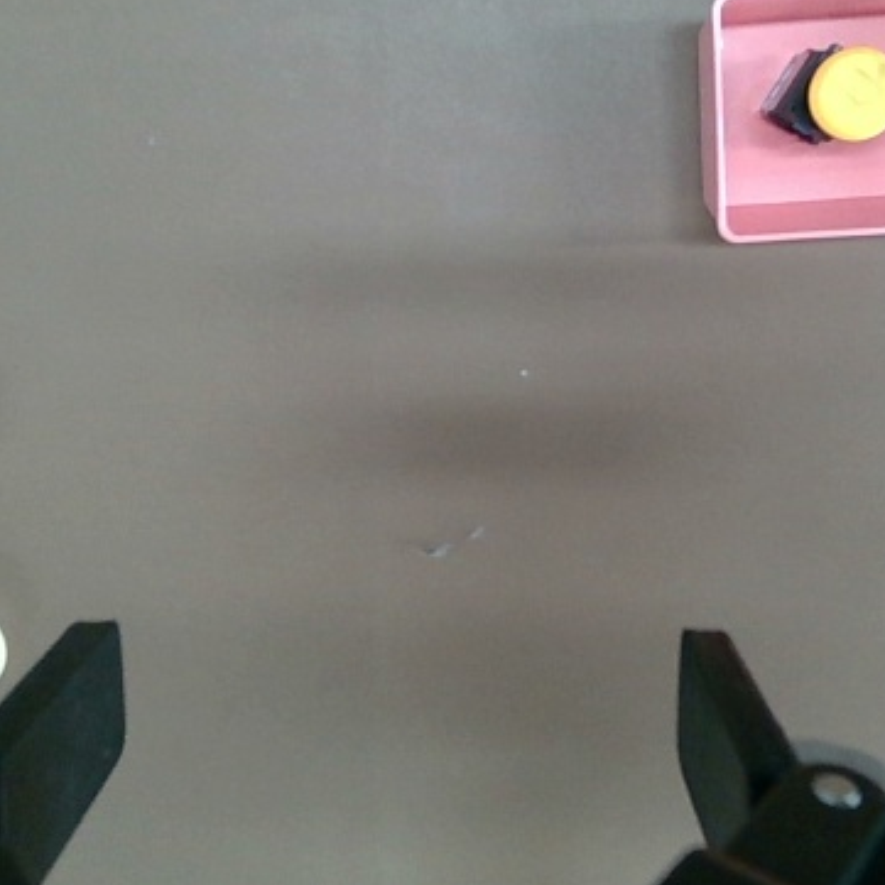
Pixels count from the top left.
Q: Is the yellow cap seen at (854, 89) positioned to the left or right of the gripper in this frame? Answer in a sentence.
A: Relative to the gripper, the yellow cap seen at (854, 89) is on the right.
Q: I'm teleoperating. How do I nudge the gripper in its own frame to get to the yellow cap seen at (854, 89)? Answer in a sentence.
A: In the tool frame, the offset from the fingertips to the yellow cap seen at (854, 89) is 0.175 m right, 0.124 m up and 0.250 m forward.
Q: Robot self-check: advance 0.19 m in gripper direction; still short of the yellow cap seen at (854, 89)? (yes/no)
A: yes
